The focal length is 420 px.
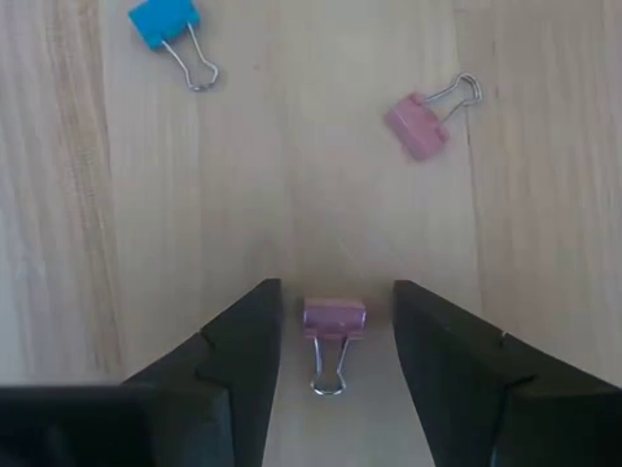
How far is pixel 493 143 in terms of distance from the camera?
0.100 meters

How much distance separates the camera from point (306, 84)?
0.097m

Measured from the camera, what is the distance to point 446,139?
9.9 centimetres

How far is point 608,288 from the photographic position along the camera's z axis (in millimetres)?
102

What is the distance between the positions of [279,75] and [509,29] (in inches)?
2.20

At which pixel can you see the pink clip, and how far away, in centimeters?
[334, 321], 9.4 centimeters

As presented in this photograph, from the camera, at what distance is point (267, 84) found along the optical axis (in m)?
0.097

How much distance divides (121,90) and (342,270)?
2.58 inches

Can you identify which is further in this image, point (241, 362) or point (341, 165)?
point (341, 165)

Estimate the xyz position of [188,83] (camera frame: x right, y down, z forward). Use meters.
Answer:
(-0.028, -0.034, 0.096)

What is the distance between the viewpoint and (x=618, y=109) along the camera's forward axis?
0.333 feet

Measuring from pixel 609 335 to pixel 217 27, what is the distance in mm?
118

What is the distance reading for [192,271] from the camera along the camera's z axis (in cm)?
9.6

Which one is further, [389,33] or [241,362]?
[389,33]

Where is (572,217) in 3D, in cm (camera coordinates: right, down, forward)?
(6.2, -0.4, 10.1)

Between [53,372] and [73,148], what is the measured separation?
51 mm

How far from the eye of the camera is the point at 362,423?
0.098 meters

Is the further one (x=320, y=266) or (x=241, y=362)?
(x=320, y=266)
